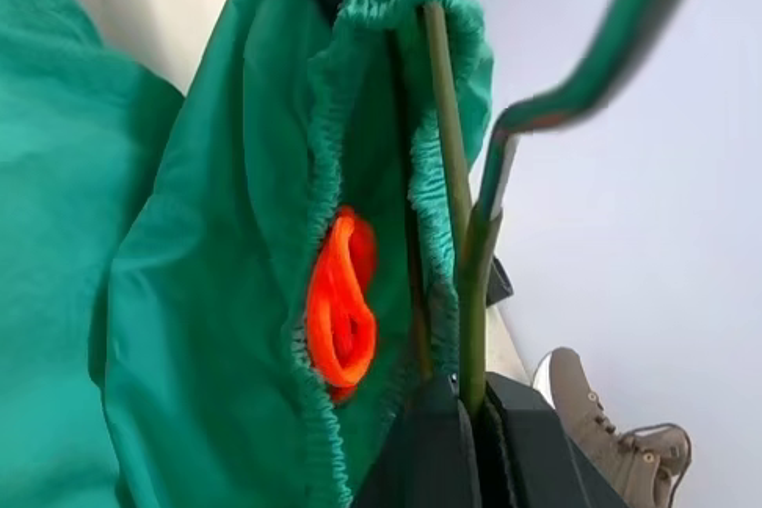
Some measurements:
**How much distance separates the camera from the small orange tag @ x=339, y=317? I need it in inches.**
Approximately 5.3 inches.

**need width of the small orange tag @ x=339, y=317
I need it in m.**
The small orange tag @ x=339, y=317: about 0.013 meters.

